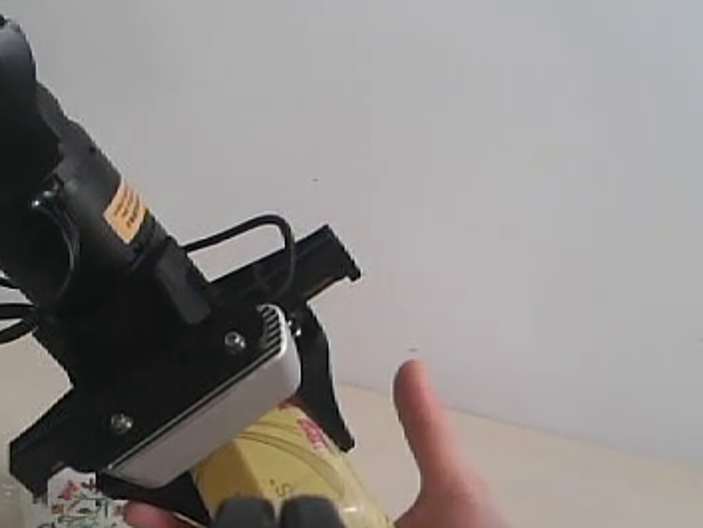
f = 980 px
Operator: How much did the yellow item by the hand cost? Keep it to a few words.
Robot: Can't tell from the photo.
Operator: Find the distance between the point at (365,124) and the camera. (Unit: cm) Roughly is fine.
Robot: 71 centimetres
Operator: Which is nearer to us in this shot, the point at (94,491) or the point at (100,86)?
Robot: the point at (94,491)
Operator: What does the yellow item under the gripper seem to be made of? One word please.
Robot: Plastic
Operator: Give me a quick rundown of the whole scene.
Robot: A black robot arm with a silver-and-black module on its end comes in from the left, with a cable looping off it. Below it, a person's hand is around a yellow item with red markings, and there's something white with a floral print at the lower left. Behind it all is a plain pale wall above a light beige surface.
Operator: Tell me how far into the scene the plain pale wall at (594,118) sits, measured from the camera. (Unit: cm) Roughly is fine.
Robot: 67 centimetres
